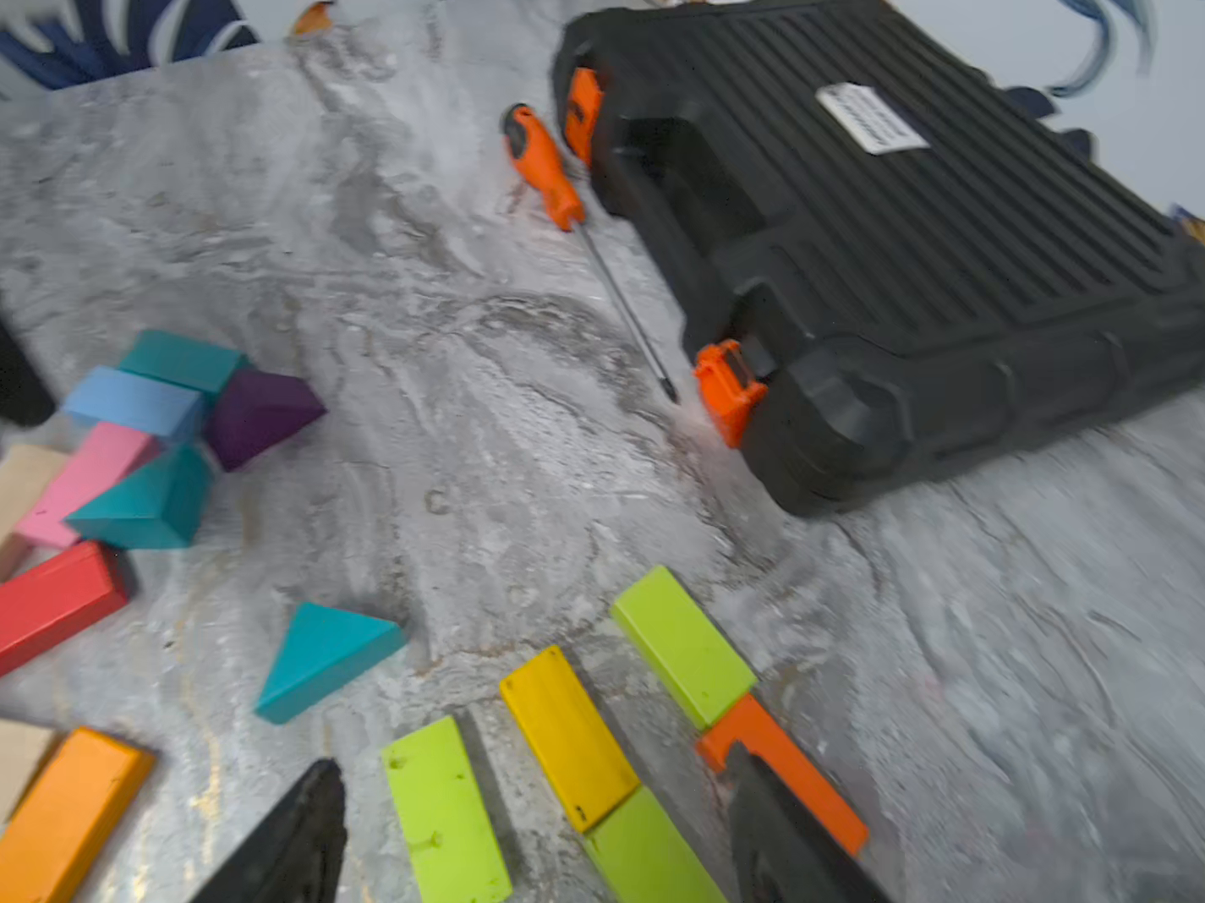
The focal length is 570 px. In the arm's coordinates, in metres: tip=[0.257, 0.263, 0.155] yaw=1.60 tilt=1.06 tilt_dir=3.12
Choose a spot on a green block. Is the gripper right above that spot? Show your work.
Green block: pixel (462, 874)
Going straight down, the gripper lands at: (509, 838)
Offset right in the picture ≈ -0.016 m
Offset up in the picture ≈ -0.011 m
Picture right, in the arm's axes = (cos(yaw), sin(yaw)) = (cos(1.60), sin(1.60)) = (-0.029, 1.000)
Picture up, in the arm's axes = (-sin(yaw), cos(yaw)) = (-1.000, -0.029)
Move = offset right × picture right + offset up × picture up = -0.016 × (-0.029, 1.000) + (-0.011) × (-1.000, -0.029) = (0.011, -0.016) m
New position = tip + move = (0.257, 0.263) + (0.011, -0.016) = (0.268, 0.247) m
Distance to move = √(0.011² + (-0.016)²) = 0.019 m
Lined up (within 0.02 m)? 0.019 < 0.02, so yes
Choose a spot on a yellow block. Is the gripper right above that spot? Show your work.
Yellow block: pixel (569, 737)
Going straight down, the gripper lands at: (509, 838)
Offset right in the picture ≈ 0.022 m
Offset up in the picture ≈ 0.031 m
Picture right, in the arm's axes = (cos(yaw), sin(yaw)) = (cos(1.60), sin(1.60)) = (-0.029, 1.000)
Picture up, in the arm's axes = (-sin(yaw), cos(yaw)) = (-1.000, -0.029)
Move = offset right × picture right + offset up × picture up = 0.022 × (-0.029, 1.000) + 0.031 × (-1.000, -0.029) = (-0.032, 0.021) m
New position = tip + move = (0.257, 0.263) + (-0.032, 0.021) = (0.225, 0.284) m
Distance to move = √((-0.032)² + 0.021²) = 0.038 m
Lined up (within 0.02 m)? 0.038 ≥ 0.02, so no
